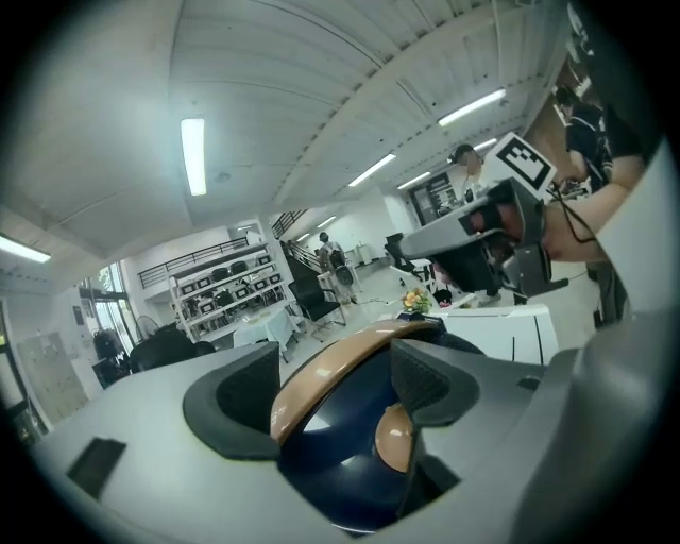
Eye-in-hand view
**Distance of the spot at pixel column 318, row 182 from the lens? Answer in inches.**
I'd say 137.1 inches.

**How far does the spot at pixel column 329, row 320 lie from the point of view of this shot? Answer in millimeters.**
2908 millimeters or so.

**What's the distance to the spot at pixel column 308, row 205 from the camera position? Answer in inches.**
Around 165.1 inches.

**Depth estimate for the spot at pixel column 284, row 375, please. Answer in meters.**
That's 1.720 meters.

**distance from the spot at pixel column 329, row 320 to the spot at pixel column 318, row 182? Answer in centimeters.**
Around 305.8 centimeters, point to point.

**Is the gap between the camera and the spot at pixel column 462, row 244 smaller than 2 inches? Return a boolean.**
false

